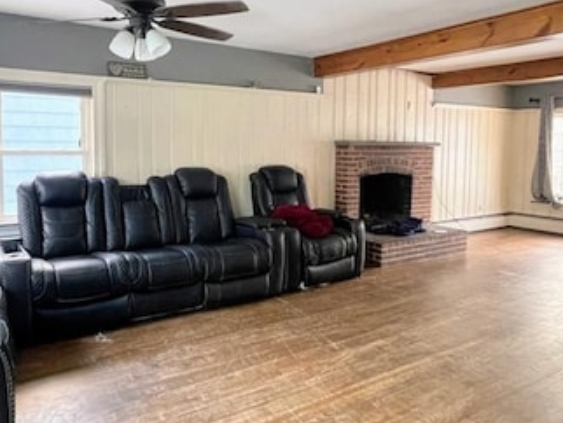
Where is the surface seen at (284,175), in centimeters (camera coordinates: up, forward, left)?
(43, 530, -1)

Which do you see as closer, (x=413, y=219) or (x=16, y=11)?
(x=16, y=11)

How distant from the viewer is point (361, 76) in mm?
6109

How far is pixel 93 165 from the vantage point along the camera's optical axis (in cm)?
432

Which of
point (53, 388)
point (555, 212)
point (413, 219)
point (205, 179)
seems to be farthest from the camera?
point (555, 212)

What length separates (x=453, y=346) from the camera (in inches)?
131

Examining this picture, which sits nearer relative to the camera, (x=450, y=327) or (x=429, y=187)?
(x=450, y=327)

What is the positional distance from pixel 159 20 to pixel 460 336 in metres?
2.98

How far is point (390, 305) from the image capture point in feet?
13.6

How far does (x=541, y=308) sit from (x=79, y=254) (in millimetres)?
3838

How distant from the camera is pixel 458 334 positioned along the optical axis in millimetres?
3542

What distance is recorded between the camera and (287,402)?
2557 mm

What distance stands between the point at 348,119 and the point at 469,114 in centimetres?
250

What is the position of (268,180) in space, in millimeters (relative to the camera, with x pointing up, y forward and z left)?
(362, 5200, 168)

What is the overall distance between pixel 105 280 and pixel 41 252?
72 cm

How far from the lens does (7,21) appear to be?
3748mm

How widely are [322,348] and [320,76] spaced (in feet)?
11.6

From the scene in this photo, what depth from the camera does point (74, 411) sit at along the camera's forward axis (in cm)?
240

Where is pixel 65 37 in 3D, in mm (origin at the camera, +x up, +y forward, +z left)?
(1589, 4022, 1970)

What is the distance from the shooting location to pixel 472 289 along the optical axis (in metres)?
4.67

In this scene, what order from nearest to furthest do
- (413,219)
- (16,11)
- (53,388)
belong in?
(53,388) < (16,11) < (413,219)

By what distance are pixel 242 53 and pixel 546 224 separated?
5590mm

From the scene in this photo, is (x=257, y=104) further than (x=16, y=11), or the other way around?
(x=257, y=104)
